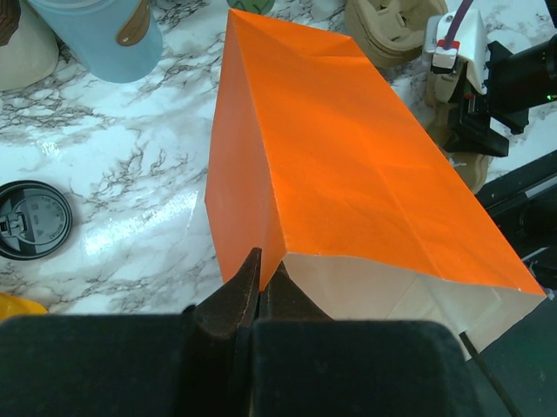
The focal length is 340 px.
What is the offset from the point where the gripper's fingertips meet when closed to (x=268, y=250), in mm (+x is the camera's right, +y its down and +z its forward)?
(2, -4, -17)

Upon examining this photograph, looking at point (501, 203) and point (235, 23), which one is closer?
point (235, 23)

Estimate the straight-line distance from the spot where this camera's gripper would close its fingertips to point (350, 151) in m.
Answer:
0.069

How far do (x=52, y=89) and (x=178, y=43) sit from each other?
0.166 meters

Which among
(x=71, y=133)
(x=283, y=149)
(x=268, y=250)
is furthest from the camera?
(x=71, y=133)

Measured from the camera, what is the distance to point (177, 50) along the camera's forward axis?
0.439 m

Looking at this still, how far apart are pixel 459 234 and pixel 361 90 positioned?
0.394 feet

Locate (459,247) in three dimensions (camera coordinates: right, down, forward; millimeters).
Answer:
(78, 15, 147)

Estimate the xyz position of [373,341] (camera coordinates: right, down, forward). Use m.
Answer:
(0.009, 0.012, 0.032)

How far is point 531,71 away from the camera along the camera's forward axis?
0.313 meters

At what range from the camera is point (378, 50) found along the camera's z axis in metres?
0.400

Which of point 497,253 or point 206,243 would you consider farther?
point 206,243

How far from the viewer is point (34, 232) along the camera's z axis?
0.396 m

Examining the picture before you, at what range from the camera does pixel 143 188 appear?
42.3 centimetres

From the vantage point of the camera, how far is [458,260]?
142 mm

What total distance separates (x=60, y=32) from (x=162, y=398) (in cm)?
41.1

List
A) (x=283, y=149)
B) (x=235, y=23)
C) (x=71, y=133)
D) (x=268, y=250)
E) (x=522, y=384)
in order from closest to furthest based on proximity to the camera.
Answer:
1. (x=268, y=250)
2. (x=283, y=149)
3. (x=235, y=23)
4. (x=71, y=133)
5. (x=522, y=384)

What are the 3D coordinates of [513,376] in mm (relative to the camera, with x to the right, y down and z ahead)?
(327, 230, 473)

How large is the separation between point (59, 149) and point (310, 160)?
0.384m

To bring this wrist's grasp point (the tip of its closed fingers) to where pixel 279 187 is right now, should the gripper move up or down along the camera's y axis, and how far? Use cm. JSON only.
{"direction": "up", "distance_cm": 2.9}

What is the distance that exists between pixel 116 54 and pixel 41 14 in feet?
0.231

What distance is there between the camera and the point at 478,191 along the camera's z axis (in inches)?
17.48

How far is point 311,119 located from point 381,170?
0.046m

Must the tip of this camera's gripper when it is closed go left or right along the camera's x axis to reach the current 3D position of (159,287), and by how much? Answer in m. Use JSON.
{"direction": "left", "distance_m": 0.143}

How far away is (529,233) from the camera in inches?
18.53

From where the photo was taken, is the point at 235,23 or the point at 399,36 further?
the point at 399,36

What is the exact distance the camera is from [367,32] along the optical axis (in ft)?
1.288
